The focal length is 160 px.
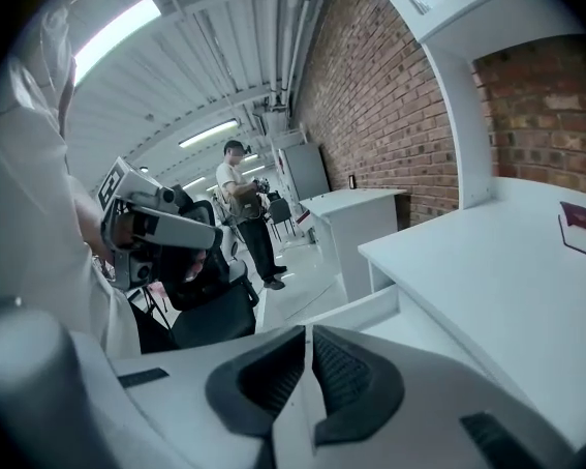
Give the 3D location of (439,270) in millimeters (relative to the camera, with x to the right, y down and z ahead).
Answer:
(212, 49, 167)

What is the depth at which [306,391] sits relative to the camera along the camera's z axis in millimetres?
229

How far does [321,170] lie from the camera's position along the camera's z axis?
7.180ft

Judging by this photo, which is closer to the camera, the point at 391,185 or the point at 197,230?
the point at 197,230

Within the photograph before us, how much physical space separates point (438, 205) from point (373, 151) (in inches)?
26.10

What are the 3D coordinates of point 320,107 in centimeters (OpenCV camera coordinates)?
(31.0, -156.4, 162.3)

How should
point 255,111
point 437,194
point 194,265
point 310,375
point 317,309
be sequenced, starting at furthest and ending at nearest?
point 255,111, point 317,309, point 437,194, point 310,375, point 194,265

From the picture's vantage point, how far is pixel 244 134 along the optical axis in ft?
11.98

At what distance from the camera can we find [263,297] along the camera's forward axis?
294 millimetres

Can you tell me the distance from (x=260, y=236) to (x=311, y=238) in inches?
42.38

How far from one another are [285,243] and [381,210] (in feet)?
7.09

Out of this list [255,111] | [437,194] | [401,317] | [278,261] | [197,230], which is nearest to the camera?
[197,230]

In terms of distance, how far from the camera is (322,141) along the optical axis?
199.7cm

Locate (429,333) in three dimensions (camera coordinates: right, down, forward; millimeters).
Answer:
(270, 194, 207)

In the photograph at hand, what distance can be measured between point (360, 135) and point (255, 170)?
11.346 feet

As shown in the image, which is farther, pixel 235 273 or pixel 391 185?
pixel 391 185

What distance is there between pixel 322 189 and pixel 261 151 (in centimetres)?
262.9

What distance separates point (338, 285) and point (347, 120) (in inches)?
61.23

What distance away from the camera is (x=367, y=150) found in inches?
44.59

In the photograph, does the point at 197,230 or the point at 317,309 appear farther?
the point at 317,309

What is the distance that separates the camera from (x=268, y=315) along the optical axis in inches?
10.44

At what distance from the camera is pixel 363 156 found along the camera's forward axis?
1.23 meters

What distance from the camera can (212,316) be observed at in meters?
0.72
